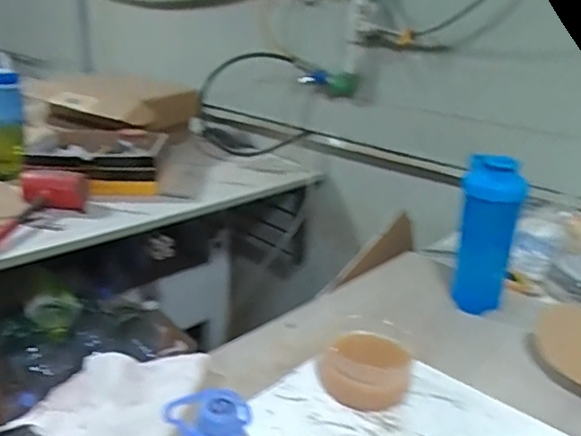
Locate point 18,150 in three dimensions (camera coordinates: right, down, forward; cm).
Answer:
(-74.4, -18.5, 152.3)

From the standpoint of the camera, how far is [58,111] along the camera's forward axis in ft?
5.653

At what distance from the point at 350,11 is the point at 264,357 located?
80.7 cm

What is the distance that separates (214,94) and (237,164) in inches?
8.12

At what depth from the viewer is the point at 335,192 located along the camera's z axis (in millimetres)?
1480

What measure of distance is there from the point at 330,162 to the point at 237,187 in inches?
10.54

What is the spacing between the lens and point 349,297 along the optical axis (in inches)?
32.77

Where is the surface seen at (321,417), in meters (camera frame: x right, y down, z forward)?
(0.033, 0.215, 0.600)

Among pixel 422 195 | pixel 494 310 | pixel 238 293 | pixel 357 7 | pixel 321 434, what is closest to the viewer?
pixel 321 434

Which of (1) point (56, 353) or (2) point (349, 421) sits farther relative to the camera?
(1) point (56, 353)

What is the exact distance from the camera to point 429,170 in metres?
1.406

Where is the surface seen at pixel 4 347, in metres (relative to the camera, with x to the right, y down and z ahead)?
(-0.677, 0.307, 1.320)

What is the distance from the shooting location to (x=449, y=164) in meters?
1.369

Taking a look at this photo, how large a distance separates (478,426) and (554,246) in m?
0.418

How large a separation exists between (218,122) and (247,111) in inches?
4.35

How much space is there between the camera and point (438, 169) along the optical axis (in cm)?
139.4

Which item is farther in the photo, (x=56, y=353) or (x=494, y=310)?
(x=56, y=353)

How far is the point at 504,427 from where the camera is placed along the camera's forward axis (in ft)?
1.950

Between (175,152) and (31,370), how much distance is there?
0.757 meters

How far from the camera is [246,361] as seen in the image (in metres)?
0.685

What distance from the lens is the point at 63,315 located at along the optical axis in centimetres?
132.7

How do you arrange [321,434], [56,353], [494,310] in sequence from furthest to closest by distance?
[56,353] > [494,310] > [321,434]

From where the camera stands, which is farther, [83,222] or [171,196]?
[171,196]
